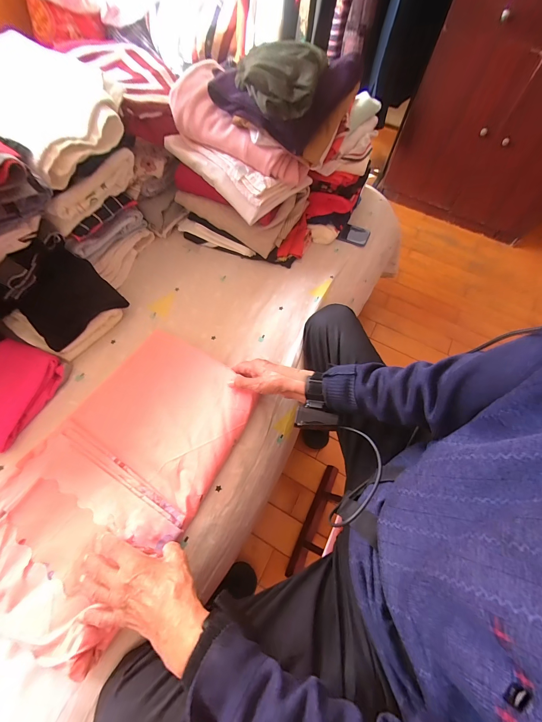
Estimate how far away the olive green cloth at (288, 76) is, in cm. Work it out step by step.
Endpoints: (236, 66), (328, 66)
Actual span: about 17.7 cm
Span in pixels = 328 - 236 = 92 px
Focal length: about 290 px
Depth = focal length * actual span / span in pixels = 290 * 17.7 / 92 = 55.8 cm
